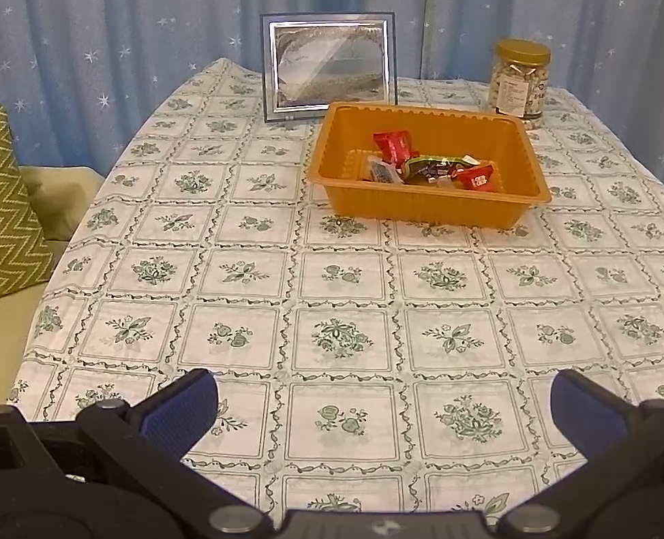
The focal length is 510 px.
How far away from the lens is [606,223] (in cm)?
58.2

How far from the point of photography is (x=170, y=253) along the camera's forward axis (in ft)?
1.771

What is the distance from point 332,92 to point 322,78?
0.088 ft

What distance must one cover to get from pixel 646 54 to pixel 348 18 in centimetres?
77.0

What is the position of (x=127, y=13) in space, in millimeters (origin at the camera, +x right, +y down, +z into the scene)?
(-454, -538, 931)

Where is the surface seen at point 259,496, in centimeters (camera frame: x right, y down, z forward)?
(-5.4, 16.0, 33.3)

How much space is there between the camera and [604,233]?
1.869 feet

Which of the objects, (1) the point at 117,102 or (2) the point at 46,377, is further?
(1) the point at 117,102

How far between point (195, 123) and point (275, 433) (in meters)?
0.572

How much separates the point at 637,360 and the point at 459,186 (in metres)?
0.316

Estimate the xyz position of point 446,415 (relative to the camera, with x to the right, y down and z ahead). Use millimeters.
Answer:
(89, 116, 385)

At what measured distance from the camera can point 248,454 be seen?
1.180ft

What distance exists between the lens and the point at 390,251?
0.545 meters

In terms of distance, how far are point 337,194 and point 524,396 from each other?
29.8 cm

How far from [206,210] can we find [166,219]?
0.051 metres

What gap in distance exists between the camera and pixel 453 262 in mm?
531

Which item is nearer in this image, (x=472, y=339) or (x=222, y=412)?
(x=222, y=412)

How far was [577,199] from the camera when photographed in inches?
24.63

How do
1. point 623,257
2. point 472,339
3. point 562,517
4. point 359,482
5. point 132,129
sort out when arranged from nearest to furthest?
point 562,517, point 359,482, point 472,339, point 623,257, point 132,129

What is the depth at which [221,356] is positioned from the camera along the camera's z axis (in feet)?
1.420

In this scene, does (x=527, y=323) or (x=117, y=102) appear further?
(x=117, y=102)

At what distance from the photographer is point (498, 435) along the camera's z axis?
0.367 m

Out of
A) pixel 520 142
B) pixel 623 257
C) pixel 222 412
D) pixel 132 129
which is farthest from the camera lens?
pixel 132 129
